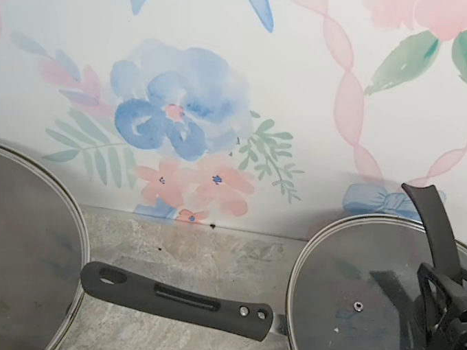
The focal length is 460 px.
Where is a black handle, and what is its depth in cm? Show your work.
Position in the image: (113, 285)
Endpoints: (81, 276), (272, 325)
Span in the image = sqrt((272 - 81)**2 + (325 - 276)**2) = 197 px
True span ~ 16.4 cm
Distance = focal length * true span / span in the image = 460 * 16.4 / 197 = 38.3 cm
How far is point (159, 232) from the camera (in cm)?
57.2
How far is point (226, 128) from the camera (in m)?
0.54
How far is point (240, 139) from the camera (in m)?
0.55
